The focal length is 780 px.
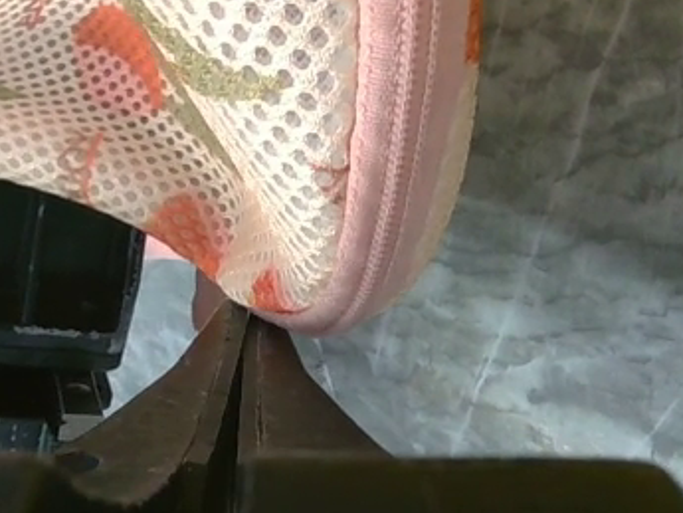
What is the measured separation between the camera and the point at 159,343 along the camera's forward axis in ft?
1.074

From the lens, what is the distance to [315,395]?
3.87 inches

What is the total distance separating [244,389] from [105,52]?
0.063m

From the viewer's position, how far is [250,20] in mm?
96

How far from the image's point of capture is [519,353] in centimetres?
17.5

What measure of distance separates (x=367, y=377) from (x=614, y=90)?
120mm

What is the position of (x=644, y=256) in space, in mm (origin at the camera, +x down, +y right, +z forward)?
(0, 52, 140)

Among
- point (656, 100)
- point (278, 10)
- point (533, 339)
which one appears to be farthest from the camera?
point (533, 339)

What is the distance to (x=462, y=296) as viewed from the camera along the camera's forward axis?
0.583 feet

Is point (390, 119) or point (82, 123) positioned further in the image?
point (82, 123)

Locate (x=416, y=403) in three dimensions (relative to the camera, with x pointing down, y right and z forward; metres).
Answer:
(0.039, 0.020, 0.212)

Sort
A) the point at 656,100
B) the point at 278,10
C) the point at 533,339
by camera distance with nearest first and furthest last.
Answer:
the point at 278,10 < the point at 656,100 < the point at 533,339

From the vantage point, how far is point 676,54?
11.8cm

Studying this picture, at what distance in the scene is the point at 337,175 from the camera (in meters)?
0.103

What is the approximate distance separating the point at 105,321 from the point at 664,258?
0.119 metres

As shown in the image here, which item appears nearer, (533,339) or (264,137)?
(264,137)

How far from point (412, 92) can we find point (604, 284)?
0.244 ft

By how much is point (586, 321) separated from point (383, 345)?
0.215 ft

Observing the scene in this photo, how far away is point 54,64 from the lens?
0.131 m

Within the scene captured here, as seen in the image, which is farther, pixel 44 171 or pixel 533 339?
pixel 533 339

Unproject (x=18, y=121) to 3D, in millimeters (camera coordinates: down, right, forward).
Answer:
(-24, -57, 133)

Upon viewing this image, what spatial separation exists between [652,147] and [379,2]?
63 mm

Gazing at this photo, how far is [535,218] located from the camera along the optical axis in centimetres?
15.2
